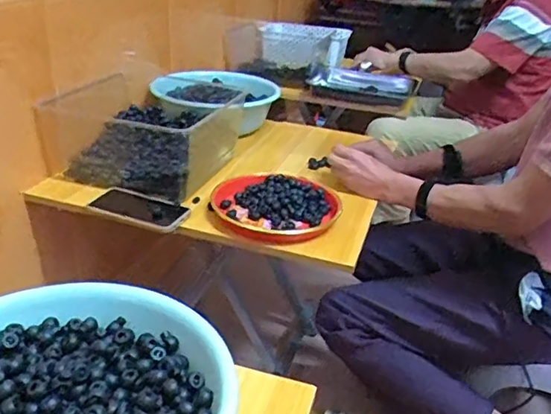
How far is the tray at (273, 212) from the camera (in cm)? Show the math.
Edges: (210, 206), (342, 206)
Actual span ≈ 22.8 cm
Apparent span = 342 - 210 = 132 px
Focal length ≈ 550 px
Distance from the camera = focal length * actual span / apparent span = 550 * 22.8 / 132 = 95.0 cm
